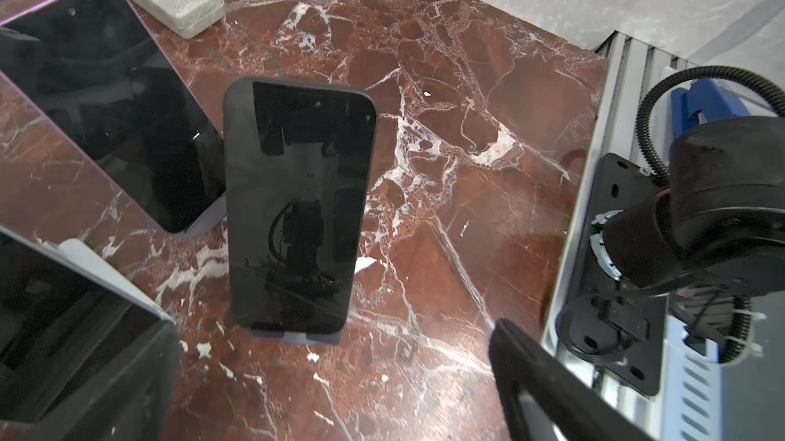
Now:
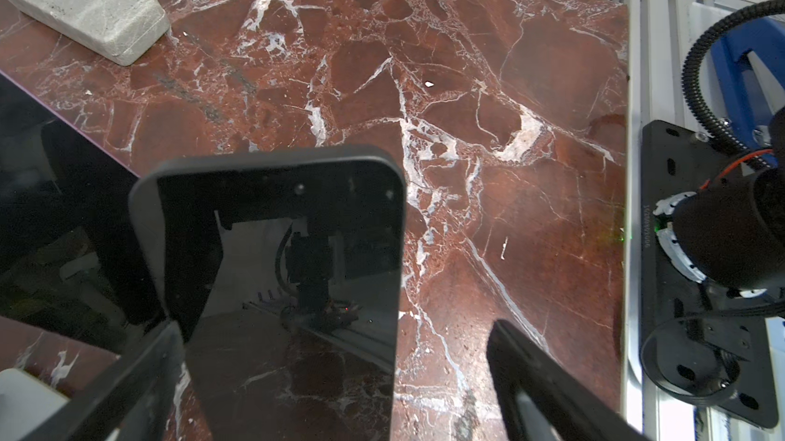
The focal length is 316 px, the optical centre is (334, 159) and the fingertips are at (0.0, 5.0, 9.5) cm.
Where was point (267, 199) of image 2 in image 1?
[300, 107]
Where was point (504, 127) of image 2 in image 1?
[483, 137]
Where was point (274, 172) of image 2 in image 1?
[306, 90]
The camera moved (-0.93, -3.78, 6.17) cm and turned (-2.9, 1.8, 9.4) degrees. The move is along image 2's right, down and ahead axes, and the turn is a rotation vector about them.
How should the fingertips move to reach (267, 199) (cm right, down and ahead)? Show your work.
Same point in image 1: (300, 107)
Lens distortion: small, but non-square pixels can throw off triangulation
Depth by eye ≈ 8.0 cm
Right of the camera = (x − centre x) × depth / focal length = (267 − 334) × 8.0 / 316 = -1.7 cm
Down from the camera = (y − centre y) × depth / focal length = (199 − 159) × 8.0 / 316 = 1.0 cm
Offset = (right, down, depth) − fingertips = (-1.7, 1.0, 8.0) − (0.0, 5.0, 9.5) = (-1.7, -4.0, -1.5) cm
Would closing now pinch that exact spot? no
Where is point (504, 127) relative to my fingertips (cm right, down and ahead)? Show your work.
Same point in image 1: (483, 137)
Lens distortion: small
Without the rotation = (483, 137) rotated by (2.9, -1.8, -9.4) degrees = (465, 98)
Disparity in x = 465 − 504 = -39 px
Pixels from centre = 465 − 334 = 131 px
Depth = (focal length × move right − pixels from centre × move ahead) / disparity = (316 × (-0.93) − 131 × 6.17) / (-39) = (-293.88 − 808.27) / (-39) = -1102.15 / (-39) = 28.3 cm
Right of the camera ≈ 15.3 cm
Down from the camera ≈ -2.7 cm
Offset = (right, down, depth) − fingertips = (15.3, -2.7, 28.3) − (0.0, 5.0, 9.5) = (15.3, -7.7, 18.8) cm
Would closing now pinch that exact spot? no
